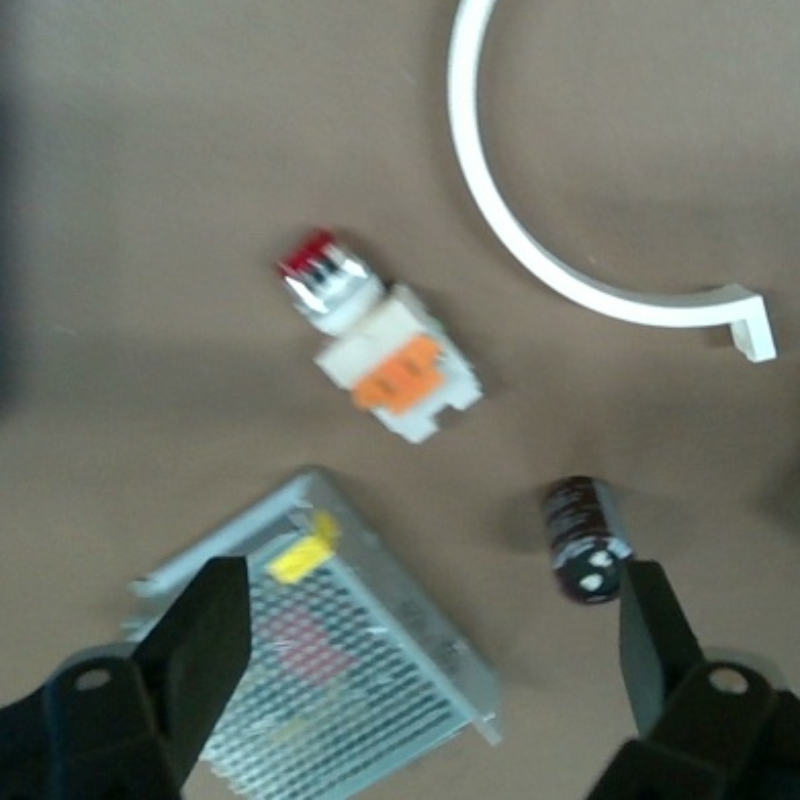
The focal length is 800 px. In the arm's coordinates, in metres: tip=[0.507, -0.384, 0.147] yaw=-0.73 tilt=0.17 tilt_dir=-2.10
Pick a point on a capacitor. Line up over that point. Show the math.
Capacitor: pixel (584, 541)
Spot straight below the gripper: (442, 401)
Error right in the picture: about 0.050 m
Error up in the picture: about -0.047 m
Picture right, in the arm's axes = (cos(yaw), sin(yaw)) = (cos(-0.73), sin(-0.73)) = (0.745, -0.667)
Picture up, in the arm's axes = (-sin(yaw), cos(yaw)) = (0.667, 0.745)
Move = error right * picture right + error up * picture up = 0.050 * (0.745, -0.667) + (-0.047) * (0.667, 0.745) = (0.006, -0.068) m
New position = tip + move = (0.507, -0.384) + (0.006, -0.068) = (0.513, -0.452) m
Length of the move = sqrt(0.006^2 + (-0.068)^2) = 0.068 m
Lined up to begin with (within 0.02 m)? 0.068 >= 0.02, so no
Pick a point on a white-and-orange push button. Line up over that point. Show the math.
White-and-orange push button: pixel (375, 340)
Spot straight below the gripper: (442, 401)
Error right in the picture: about -0.022 m
Error up in the picture: about 0.026 m
Picture right, in the arm's axes = (cos(yaw), sin(yaw)) = (cos(-0.73), sin(-0.73)) = (0.745, -0.667)
Picture up, in the arm's axes = (-sin(yaw), cos(yaw)) = (0.667, 0.745)
Move = error right * picture right + error up * picture up = -0.022 * (0.745, -0.667) + 0.026 * (0.667, 0.745) = (0.001, 0.034) m
New position = tip + move = (0.507, -0.384) + (0.001, 0.034) = (0.508, -0.350) m
Length of the move = sqrt(0.001^2 + 0.034^2) = 0.034 m
Lined up to begin with (within 0.02 m)? 0.034 >= 0.02, so no
